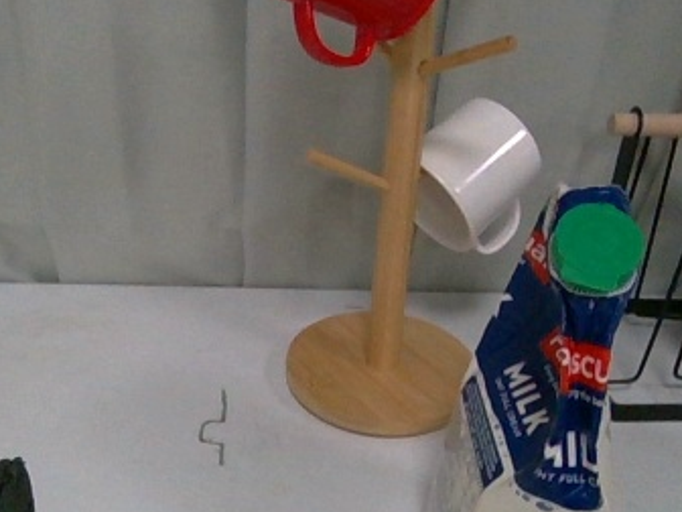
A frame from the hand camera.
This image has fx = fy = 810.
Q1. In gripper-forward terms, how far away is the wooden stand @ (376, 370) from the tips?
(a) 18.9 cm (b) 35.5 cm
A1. (b) 35.5 cm

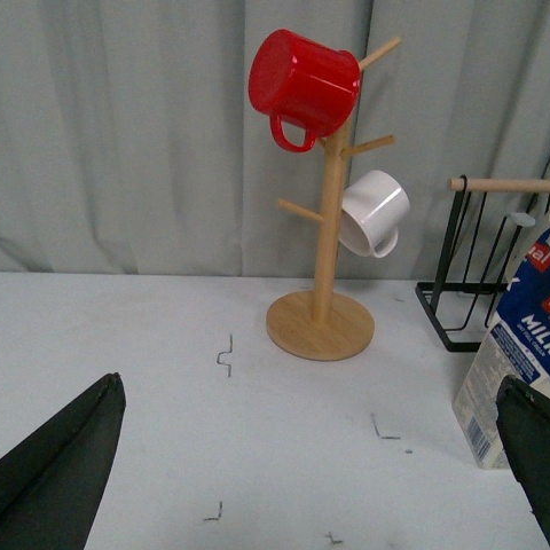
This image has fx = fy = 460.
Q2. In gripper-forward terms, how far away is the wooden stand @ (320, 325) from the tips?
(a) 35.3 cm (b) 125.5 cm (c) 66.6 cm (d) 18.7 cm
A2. (a) 35.3 cm

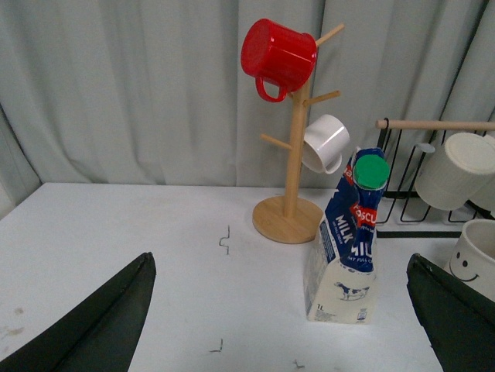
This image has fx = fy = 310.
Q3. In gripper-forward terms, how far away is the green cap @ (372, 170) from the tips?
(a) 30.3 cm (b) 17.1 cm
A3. (b) 17.1 cm

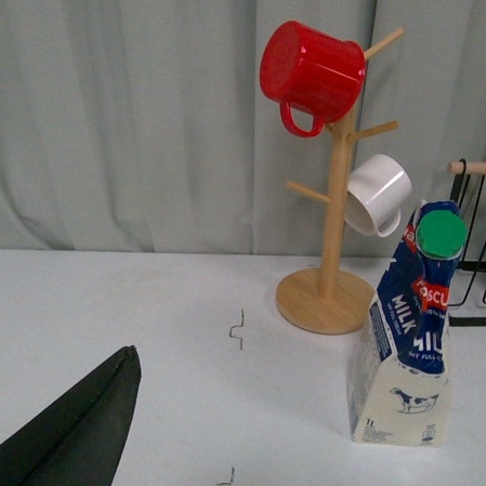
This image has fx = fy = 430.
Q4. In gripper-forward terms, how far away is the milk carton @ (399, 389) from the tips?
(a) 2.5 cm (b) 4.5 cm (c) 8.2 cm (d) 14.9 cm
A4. (d) 14.9 cm

